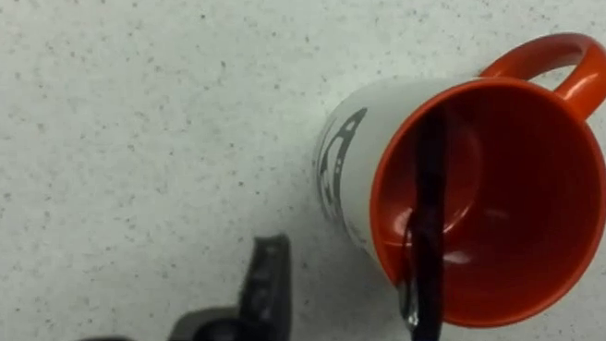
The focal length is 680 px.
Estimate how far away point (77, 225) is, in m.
0.29
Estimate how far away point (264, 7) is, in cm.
29.3
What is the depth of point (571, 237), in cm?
24.1
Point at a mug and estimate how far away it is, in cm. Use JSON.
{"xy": [527, 171], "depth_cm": 27.4}
